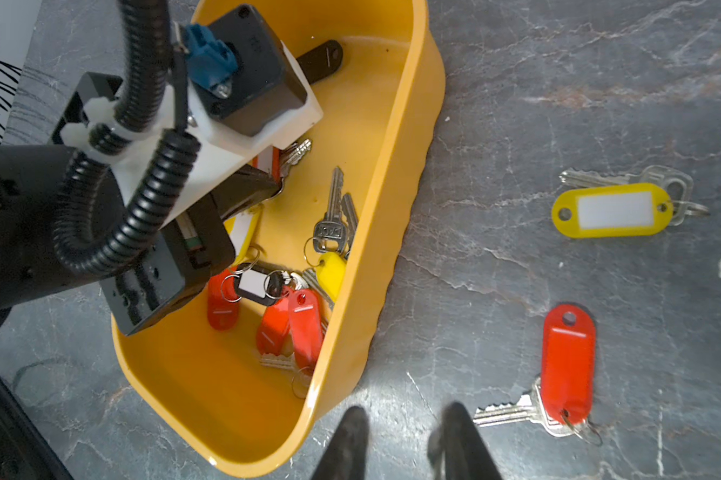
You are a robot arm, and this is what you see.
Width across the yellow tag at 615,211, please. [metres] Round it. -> 0.02 m
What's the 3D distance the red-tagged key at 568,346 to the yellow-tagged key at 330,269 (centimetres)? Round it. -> 14 cm
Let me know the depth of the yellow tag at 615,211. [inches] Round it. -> 7 in
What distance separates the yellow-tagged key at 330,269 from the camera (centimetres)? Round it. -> 23 cm
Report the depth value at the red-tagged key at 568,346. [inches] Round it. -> 7 in
